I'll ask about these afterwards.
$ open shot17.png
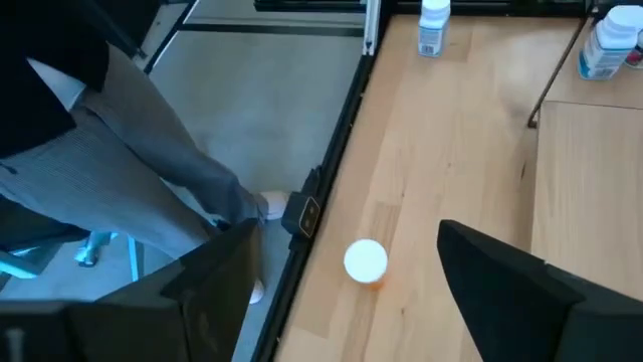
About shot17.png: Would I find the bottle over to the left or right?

Right

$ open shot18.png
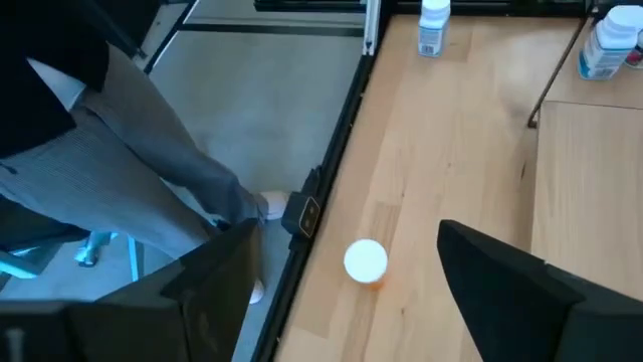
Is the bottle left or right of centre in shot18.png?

Right

